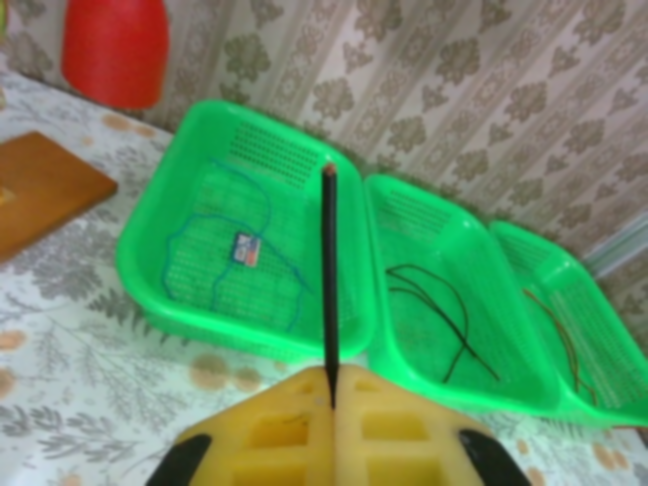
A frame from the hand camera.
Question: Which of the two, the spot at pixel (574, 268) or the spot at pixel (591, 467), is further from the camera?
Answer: the spot at pixel (574, 268)

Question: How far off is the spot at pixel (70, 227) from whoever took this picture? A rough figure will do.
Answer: 438 mm

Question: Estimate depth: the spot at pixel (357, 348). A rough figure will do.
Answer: 388 mm

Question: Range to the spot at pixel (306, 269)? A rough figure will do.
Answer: 561 mm

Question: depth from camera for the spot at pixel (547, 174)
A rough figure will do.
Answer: 733 mm

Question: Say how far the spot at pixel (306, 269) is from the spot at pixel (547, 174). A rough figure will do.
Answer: 502 mm

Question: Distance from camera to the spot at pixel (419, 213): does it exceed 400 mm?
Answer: yep

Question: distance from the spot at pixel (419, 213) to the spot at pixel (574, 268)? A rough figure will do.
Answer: 370 mm

